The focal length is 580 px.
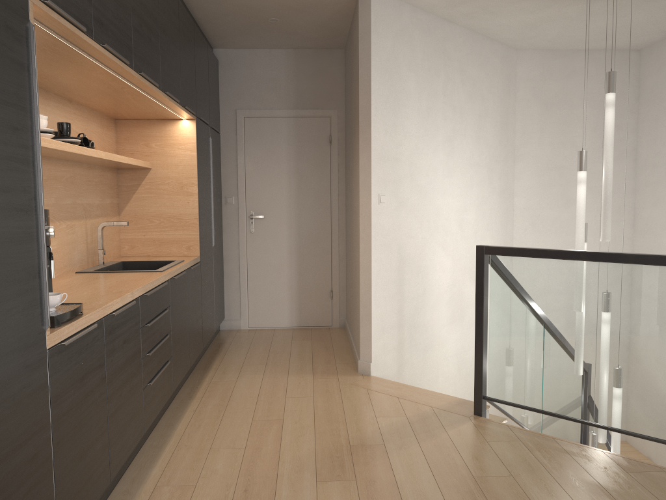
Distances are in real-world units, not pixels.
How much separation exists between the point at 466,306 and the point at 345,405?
195 cm

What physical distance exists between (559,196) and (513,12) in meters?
2.01

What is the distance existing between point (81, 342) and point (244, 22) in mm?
3368

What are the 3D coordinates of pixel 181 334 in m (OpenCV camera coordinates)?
(-0.98, 0.55, 3.73)

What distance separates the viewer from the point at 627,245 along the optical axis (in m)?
5.81

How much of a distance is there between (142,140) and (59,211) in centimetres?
118

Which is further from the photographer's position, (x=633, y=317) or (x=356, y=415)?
(x=356, y=415)

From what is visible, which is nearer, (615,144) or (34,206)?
(34,206)

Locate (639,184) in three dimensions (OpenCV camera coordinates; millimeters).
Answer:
(3020, -644, 5680)

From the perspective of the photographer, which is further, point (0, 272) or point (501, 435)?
point (501, 435)

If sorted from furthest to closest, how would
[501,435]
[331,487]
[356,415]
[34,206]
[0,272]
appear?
1. [356,415]
2. [501,435]
3. [331,487]
4. [34,206]
5. [0,272]

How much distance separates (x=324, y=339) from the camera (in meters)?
5.26

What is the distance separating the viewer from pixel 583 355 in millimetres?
2972

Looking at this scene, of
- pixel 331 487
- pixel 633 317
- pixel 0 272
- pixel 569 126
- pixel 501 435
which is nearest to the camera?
pixel 0 272

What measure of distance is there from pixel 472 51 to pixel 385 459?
11.8 feet

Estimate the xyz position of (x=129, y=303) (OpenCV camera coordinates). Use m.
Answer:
(-0.94, 0.25, 2.65)

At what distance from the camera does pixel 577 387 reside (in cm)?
300

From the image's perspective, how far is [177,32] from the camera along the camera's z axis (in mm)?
3715

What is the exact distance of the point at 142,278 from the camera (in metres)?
3.16

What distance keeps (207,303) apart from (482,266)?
93.1 inches

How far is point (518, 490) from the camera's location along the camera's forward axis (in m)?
2.52

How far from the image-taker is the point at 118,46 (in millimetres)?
2547

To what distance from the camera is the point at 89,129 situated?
3770 mm
